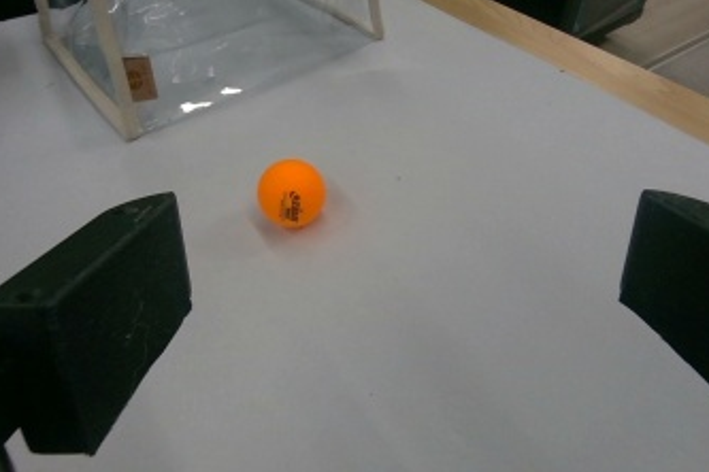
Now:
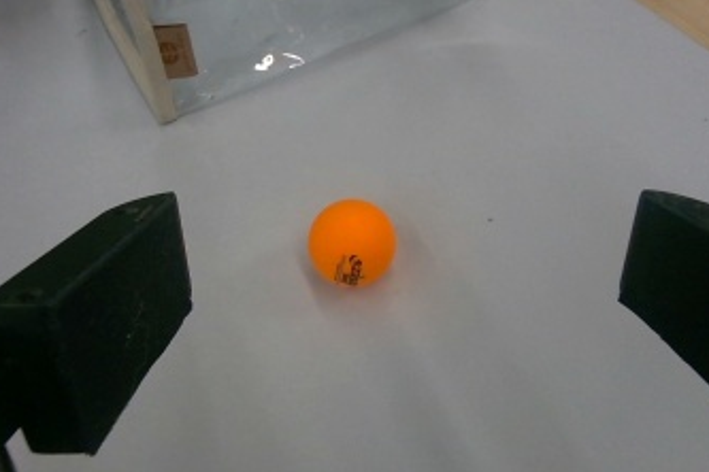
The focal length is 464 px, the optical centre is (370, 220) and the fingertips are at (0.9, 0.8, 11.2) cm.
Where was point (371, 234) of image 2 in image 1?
[306, 178]
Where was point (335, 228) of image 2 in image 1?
[277, 176]
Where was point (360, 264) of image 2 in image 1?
[299, 198]
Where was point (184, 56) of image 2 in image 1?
[146, 82]
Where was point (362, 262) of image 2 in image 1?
[300, 197]
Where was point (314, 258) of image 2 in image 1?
[262, 203]
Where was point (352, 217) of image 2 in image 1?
[290, 168]
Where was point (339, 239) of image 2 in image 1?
[281, 182]
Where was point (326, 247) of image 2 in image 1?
[271, 190]
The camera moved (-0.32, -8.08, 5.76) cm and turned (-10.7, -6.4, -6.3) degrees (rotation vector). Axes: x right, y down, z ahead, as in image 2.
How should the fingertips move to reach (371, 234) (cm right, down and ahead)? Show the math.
Same point in image 1: (306, 178)
Lens distortion: small
Without the rotation = (306, 178) rotated by (10.7, 6.4, 6.3) degrees = (367, 85)
Shift in y = 85 - 234 = -149 px
Pixels from centre = 85 - 220 = -135 px
Depth = (focal length · move down - pixels from centre · move ahead) / shift = (464 · (-8.08) - (-135) · 5.76) / (-149) = (-3749.12 - (-777.6)) / (-149) = -2971.52 / (-149) = 19.9 cm
Right of the camera = (x - centre x) · depth / focal length = (371 - 370) · 19.9 / 464 = 0.0 cm
Down from the camera = (y - centre y) · depth / focal length = (234 - 220) · 19.9 / 464 = 0.6 cm
From the fingertips = (right, down, depth) - fingertips = (0.0, 0.6, 19.9) - (0.9, 0.8, 11.2) = (-0.9, -0.2, 8.7) cm
Between the fingers? no
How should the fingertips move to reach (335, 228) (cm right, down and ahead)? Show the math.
Same point in image 1: (277, 176)
Lens distortion: small
Without the rotation = (277, 176) rotated by (10.7, 6.4, 6.3) degrees = (338, 80)
Shift in y = 80 - 228 = -148 px
Pixels from centre = 80 - 220 = -140 px
Depth = (focal length · move down - pixels from centre · move ahead) / shift = (464 · (-8.08) - (-140) · 5.76) / (-148) = (-3749.12 - (-806.4)) / (-148) = -2942.72 / (-148) = 19.9 cm
Right of the camera = (x - centre x) · depth / focal length = (335 - 370) · 19.9 / 464 = -1.5 cm
Down from the camera = (y - centre y) · depth / focal length = (228 - 220) · 19.9 / 464 = 0.3 cm
From the fingertips = (right, down, depth) - fingertips = (-1.5, 0.3, 19.9) - (0.9, 0.8, 11.2) = (-2.4, -0.5, 8.7) cm
Between the fingers? no
